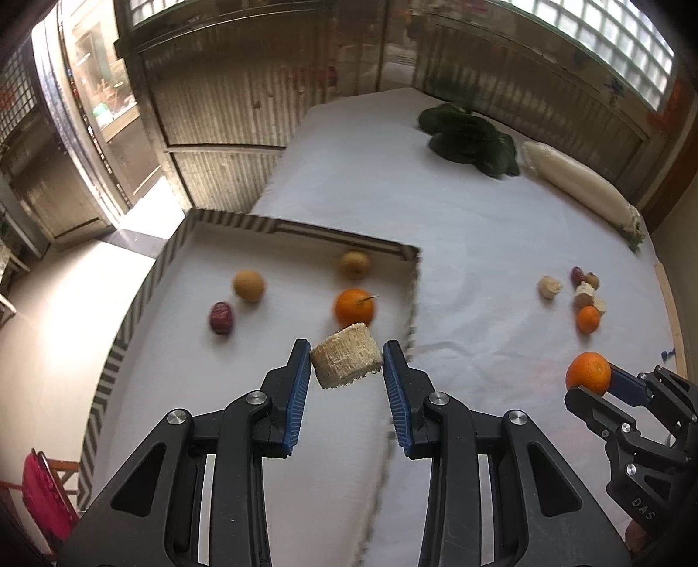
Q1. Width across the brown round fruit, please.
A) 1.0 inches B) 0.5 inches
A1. A) 1.0 inches

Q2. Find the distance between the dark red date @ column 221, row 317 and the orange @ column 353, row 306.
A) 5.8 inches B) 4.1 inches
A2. B) 4.1 inches

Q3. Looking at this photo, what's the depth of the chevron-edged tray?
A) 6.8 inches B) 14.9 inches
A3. A) 6.8 inches

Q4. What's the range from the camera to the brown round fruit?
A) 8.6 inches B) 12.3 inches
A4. A) 8.6 inches

